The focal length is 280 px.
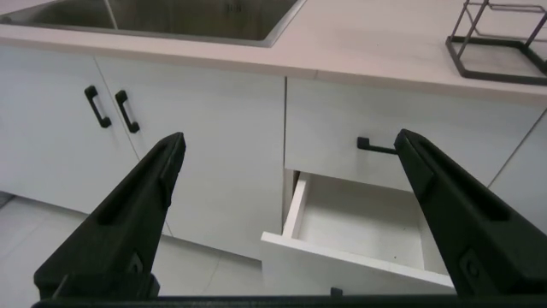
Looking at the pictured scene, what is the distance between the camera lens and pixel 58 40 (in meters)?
0.514

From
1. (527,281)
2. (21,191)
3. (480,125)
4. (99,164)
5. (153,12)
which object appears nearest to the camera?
(527,281)

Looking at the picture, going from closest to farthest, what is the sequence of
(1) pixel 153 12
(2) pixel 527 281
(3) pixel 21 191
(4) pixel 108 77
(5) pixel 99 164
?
1. (2) pixel 527 281
2. (4) pixel 108 77
3. (5) pixel 99 164
4. (1) pixel 153 12
5. (3) pixel 21 191

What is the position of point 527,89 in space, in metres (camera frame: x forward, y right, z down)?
(0.363, 0.334, -0.090)

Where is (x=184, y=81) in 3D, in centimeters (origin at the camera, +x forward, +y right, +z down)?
(49.8, -15.7, -13.8)

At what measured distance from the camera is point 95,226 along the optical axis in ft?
0.254

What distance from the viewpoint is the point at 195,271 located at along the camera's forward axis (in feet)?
2.984

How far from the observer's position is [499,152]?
0.434 m

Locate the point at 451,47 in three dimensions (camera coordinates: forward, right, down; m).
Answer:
(0.445, 0.289, -0.177)

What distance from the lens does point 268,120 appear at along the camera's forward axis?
0.509 meters

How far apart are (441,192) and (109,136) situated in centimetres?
71.5

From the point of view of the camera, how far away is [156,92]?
53.3 cm

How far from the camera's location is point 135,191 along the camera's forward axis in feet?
0.305

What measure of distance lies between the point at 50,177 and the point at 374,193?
965 mm

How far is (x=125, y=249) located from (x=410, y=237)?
0.694 metres

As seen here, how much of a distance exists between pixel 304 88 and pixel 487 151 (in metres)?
0.308

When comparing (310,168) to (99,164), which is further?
(99,164)

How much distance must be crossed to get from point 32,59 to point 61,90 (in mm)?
71

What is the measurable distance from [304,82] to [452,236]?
0.379 metres

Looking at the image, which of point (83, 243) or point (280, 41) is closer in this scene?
point (83, 243)

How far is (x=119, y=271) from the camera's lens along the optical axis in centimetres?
7.1

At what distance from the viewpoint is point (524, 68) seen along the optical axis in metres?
0.403

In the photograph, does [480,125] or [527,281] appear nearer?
[527,281]
